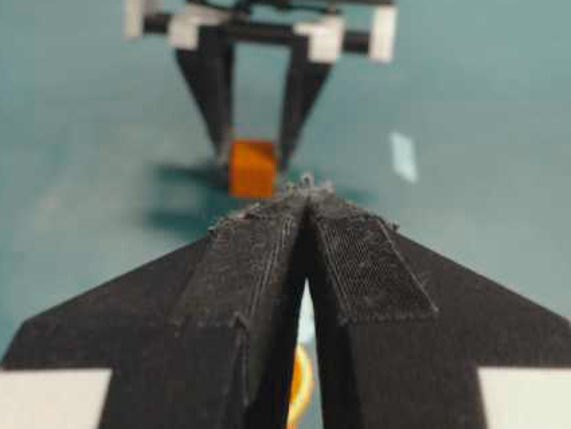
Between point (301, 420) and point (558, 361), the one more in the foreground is point (558, 361).
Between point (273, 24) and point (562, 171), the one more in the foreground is point (273, 24).
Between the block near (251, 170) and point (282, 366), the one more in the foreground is point (282, 366).
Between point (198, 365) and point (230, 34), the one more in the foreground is point (198, 365).
